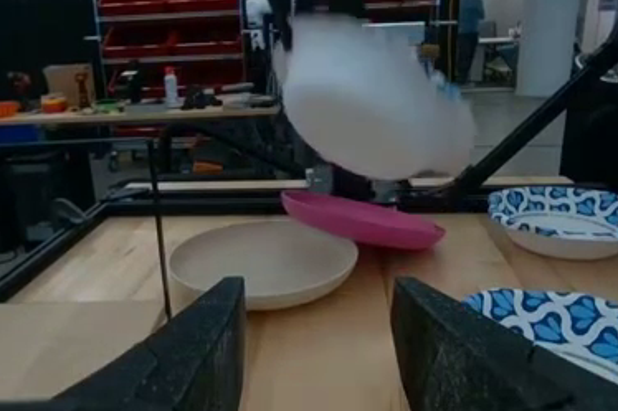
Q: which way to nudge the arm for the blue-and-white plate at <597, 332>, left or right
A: right
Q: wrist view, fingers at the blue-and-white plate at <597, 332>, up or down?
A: down
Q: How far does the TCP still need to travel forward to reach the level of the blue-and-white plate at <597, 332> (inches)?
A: 10.0 inches
